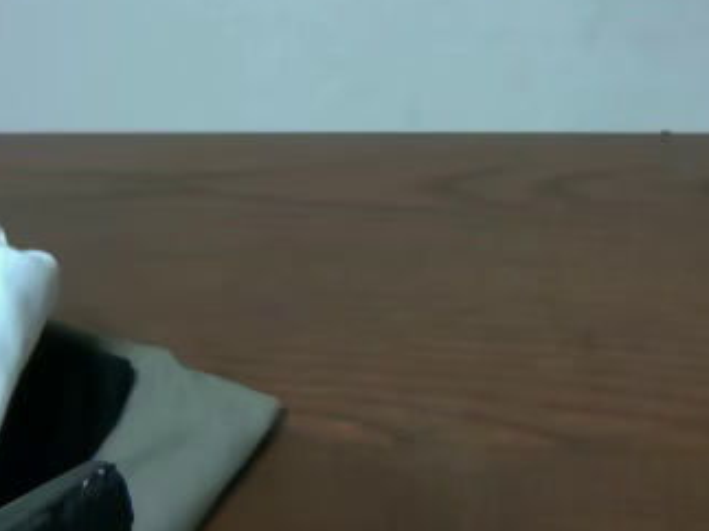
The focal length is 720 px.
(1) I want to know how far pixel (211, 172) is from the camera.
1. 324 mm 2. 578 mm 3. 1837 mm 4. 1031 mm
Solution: 2
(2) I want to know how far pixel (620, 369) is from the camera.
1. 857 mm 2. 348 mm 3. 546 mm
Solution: 2
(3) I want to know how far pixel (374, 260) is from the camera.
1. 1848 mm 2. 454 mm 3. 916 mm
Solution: 2
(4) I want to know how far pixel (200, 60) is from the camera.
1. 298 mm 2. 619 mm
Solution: 2
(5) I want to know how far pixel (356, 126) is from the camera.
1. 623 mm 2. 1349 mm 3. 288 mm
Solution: 1
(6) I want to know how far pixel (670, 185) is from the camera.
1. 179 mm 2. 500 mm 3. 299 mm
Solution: 2
